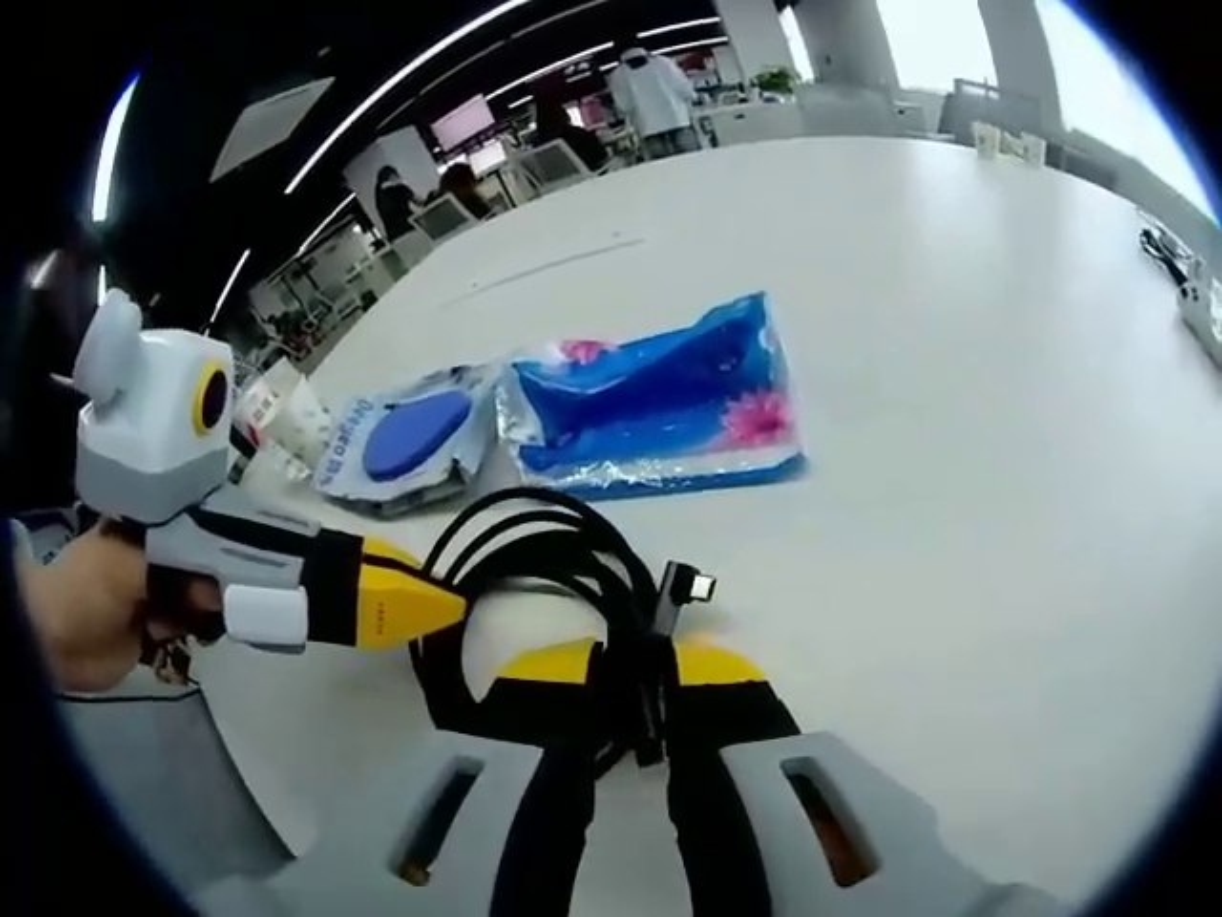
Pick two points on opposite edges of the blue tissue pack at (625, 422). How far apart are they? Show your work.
True size ≈ 13.0 cm
Opposite edges: (512, 451), (786, 381)
Size in the image = √((786 - 512)² + (451 - 381)²) = 283 px
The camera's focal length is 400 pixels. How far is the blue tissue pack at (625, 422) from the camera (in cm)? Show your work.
Distance from the camera = focal length · true size / size in the image = 400 · 13.0 / 283 = 18.4 cm
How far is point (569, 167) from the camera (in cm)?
200.0
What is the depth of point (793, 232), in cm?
28.0
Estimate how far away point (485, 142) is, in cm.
242.2
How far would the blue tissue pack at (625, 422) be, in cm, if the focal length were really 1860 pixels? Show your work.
Distance from the camera = focal length · true size / size in the image = 1860 · 13.0 / 283 = 85.4 cm
